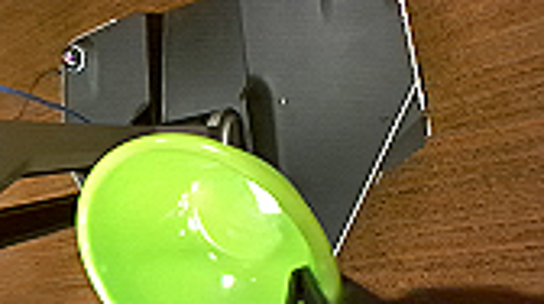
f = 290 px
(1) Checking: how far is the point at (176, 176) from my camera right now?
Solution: ~15.4 cm.
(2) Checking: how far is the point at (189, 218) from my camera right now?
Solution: ~16.5 cm.
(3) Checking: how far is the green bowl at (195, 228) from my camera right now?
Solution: ~16.7 cm.
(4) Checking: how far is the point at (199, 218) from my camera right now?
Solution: ~16.6 cm.
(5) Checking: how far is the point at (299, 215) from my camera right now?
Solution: ~12.5 cm.
